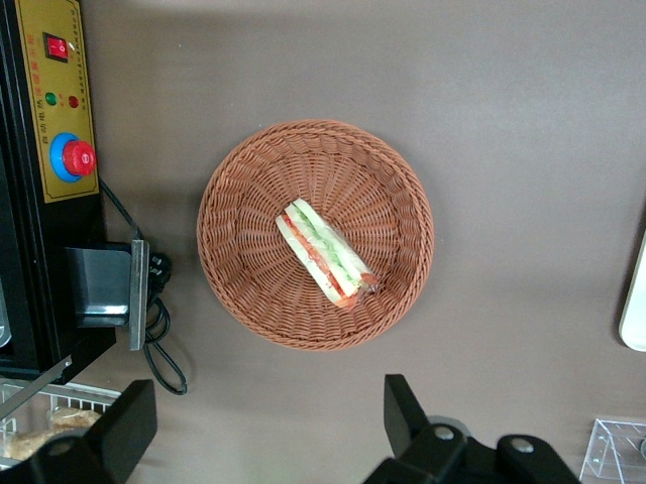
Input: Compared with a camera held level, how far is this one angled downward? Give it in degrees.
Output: 75
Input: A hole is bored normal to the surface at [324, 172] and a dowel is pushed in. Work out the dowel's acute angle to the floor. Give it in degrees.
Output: 86
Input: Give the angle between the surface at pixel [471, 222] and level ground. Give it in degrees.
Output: 0
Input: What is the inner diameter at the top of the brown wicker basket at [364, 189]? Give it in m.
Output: 0.273
